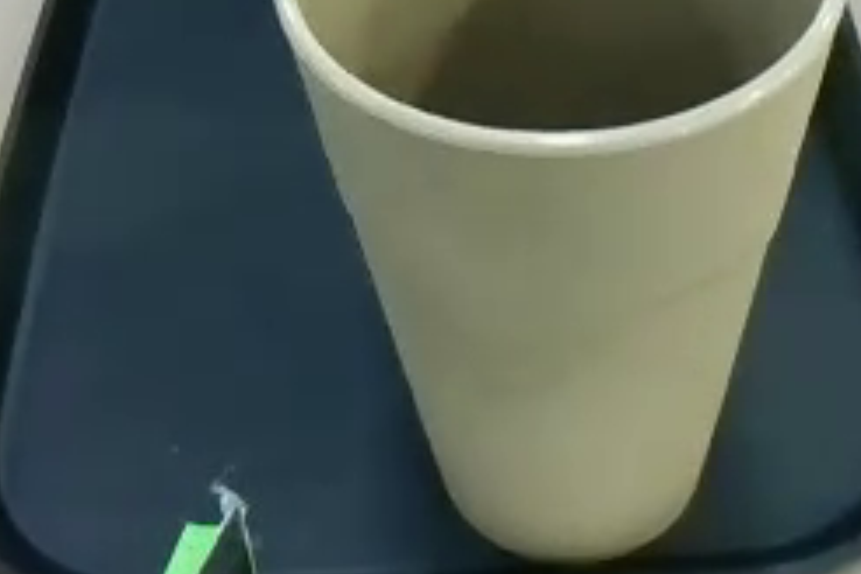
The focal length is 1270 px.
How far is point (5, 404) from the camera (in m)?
0.312
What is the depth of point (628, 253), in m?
0.182
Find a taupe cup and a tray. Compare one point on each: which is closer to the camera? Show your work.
Taupe cup: pixel (558, 1), depth ≈ 24.8 cm
Tray: pixel (169, 330), depth ≈ 32.7 cm
Compare the depths: 24.8 < 32.7
Answer: taupe cup
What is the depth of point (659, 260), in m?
0.186
